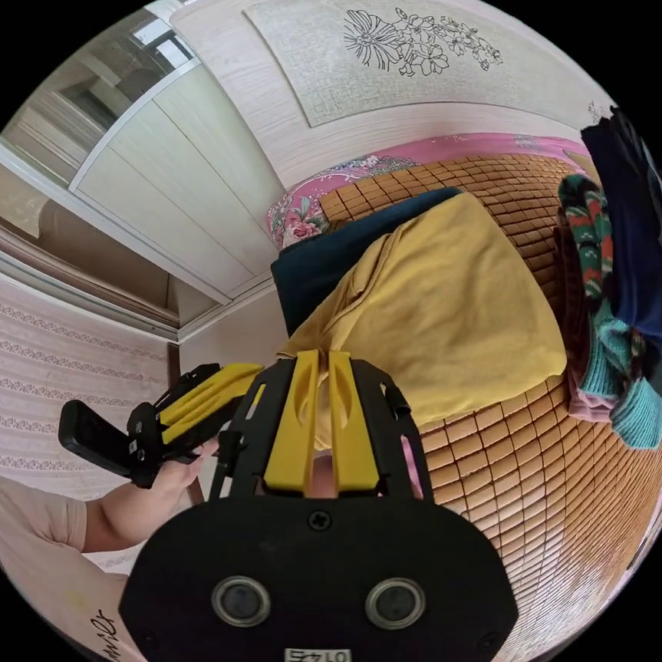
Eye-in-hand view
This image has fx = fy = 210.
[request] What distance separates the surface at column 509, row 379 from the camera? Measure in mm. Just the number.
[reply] 146
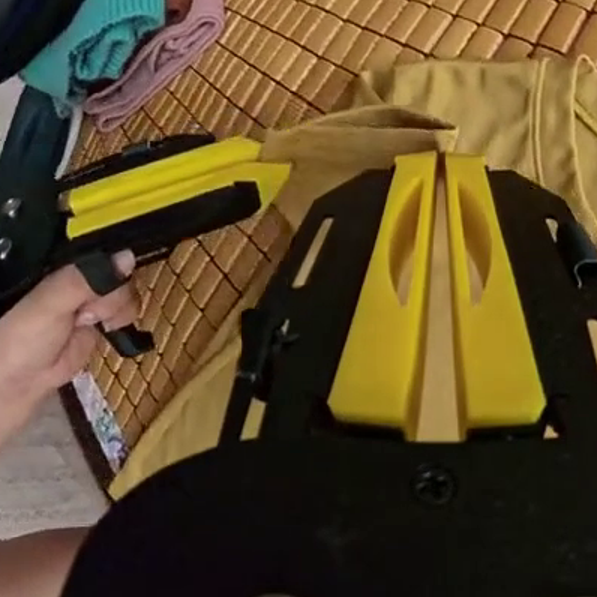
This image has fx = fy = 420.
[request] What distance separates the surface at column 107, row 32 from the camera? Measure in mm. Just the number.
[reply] 304
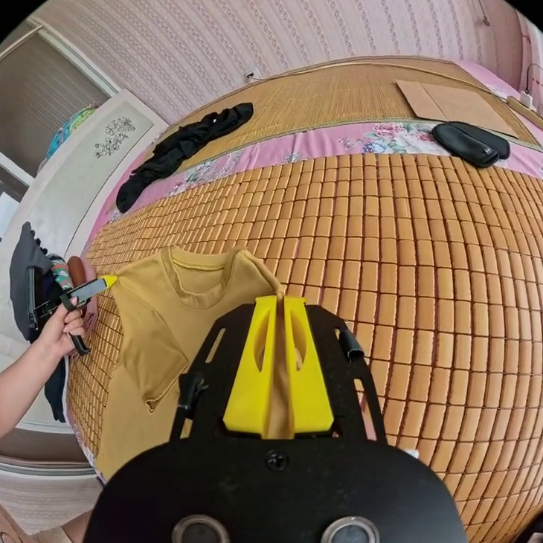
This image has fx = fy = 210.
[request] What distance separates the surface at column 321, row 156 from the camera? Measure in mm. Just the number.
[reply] 338
